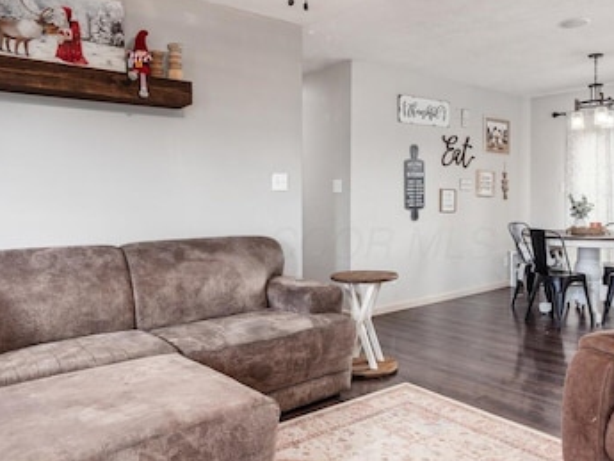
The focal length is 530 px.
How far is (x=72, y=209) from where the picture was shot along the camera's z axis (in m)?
3.27

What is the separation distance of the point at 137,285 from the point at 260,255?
0.79 m

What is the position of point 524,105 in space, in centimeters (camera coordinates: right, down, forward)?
(291, -166, 679)

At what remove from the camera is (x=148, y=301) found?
3.05 metres

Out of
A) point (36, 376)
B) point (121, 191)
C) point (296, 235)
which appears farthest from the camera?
point (296, 235)

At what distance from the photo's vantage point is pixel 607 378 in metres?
1.48

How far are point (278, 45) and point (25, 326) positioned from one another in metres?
2.52

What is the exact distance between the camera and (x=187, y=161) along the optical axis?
365 cm

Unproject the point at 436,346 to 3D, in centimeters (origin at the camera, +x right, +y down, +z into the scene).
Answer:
(102, 90, 400)

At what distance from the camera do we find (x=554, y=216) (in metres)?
6.49

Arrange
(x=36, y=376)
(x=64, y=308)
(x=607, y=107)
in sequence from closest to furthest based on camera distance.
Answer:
(x=36, y=376)
(x=64, y=308)
(x=607, y=107)

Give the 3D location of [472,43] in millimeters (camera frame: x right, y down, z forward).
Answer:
(1435, -1608, 4452)

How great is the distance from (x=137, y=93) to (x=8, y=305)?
52.8 inches

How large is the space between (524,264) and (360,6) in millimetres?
3154

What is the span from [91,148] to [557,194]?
5.44 metres

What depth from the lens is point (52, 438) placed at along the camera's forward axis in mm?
1520

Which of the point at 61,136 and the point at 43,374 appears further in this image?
the point at 61,136

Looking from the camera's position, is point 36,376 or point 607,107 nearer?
point 36,376

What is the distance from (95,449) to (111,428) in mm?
98

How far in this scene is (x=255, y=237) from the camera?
366 centimetres

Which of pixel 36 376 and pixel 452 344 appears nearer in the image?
pixel 36 376

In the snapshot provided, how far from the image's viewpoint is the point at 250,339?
272 cm

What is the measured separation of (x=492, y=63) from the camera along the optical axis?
16.7 ft
